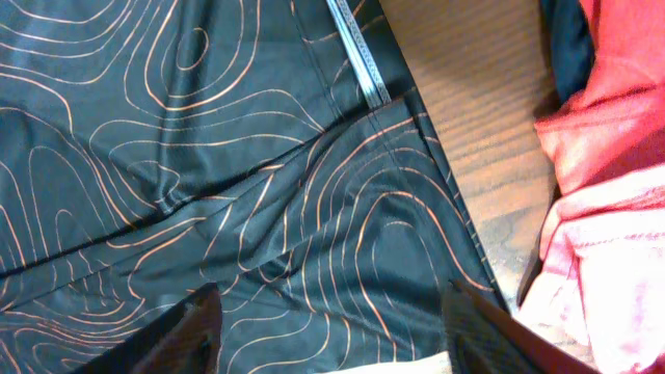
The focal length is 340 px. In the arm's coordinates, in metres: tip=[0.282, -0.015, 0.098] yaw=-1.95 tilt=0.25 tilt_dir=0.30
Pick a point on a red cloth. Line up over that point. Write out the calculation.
Red cloth: pixel (596, 292)
Going straight down, the gripper lands at: (360, 201)
Gap right in the picture ≈ 0.123 m
Gap up in the picture ≈ -0.036 m
Picture right, in the arm's axes = (cos(yaw), sin(yaw)) = (cos(-1.95), sin(-1.95)) = (-0.370, -0.929)
Picture up, in the arm's axes = (-sin(yaw), cos(yaw)) = (0.929, -0.370)
Move = gap right · picture right + gap up · picture up = 0.123 · (-0.370, -0.929) + (-0.036) · (0.929, -0.370) = (-0.079, -0.101) m
Target = tip + move = (0.282, -0.015) + (-0.079, -0.101) = (0.203, -0.116) m
Length of the move = √((-0.079)² + (-0.101)²) = 0.128 m
Lined up to begin with (within 0.02 m)? 0.128 ≥ 0.02, so no
